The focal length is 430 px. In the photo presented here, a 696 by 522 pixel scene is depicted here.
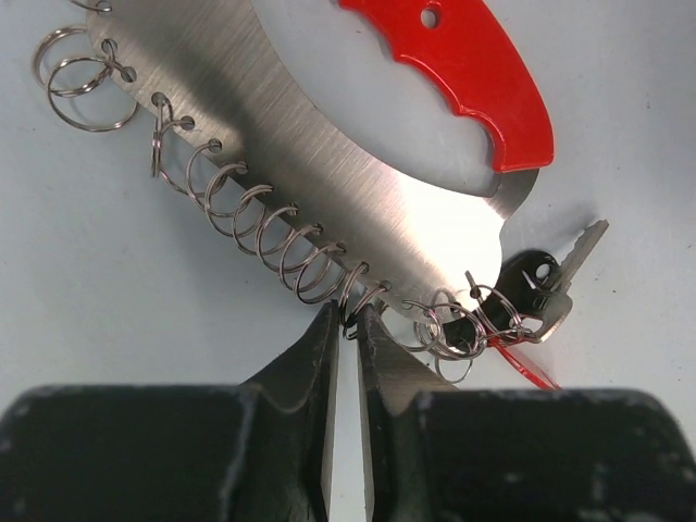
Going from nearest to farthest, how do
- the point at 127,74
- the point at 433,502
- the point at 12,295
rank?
the point at 433,502 < the point at 127,74 < the point at 12,295

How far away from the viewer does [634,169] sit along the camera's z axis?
148mm

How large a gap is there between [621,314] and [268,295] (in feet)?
0.448

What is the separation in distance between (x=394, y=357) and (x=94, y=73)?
120 mm

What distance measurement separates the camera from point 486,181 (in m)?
0.145

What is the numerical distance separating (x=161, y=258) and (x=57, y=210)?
35 millimetres

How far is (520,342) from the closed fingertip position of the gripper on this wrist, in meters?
0.064

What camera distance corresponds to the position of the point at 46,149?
5.13 inches

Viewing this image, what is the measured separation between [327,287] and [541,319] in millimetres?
78

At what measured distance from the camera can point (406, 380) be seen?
82 mm

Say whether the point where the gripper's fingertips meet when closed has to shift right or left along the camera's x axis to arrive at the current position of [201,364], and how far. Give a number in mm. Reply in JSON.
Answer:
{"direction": "left", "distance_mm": 53}

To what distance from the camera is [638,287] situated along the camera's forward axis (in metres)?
0.162

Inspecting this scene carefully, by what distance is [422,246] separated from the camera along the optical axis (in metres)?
0.144

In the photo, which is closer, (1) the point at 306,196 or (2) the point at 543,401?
(2) the point at 543,401

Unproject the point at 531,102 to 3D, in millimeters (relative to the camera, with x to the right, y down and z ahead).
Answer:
(57, -51, 134)

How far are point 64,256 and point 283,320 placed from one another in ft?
0.249

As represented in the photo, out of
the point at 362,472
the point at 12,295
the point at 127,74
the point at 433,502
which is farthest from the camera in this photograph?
the point at 362,472

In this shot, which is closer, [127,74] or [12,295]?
[127,74]

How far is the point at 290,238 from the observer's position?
138 mm

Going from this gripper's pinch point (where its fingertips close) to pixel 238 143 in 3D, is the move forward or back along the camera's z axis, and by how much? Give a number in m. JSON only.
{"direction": "back", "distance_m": 0.019}

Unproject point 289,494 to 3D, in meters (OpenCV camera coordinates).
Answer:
(-0.008, 0.030, 0.054)

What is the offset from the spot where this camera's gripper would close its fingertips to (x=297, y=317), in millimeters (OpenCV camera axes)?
(-18, 1, 4)

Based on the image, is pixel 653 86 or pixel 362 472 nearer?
pixel 653 86

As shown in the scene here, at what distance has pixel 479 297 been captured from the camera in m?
0.150

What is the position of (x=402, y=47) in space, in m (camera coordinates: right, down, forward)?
(0.015, -0.066, 0.128)

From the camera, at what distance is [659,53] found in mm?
138

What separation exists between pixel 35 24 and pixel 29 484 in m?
0.141
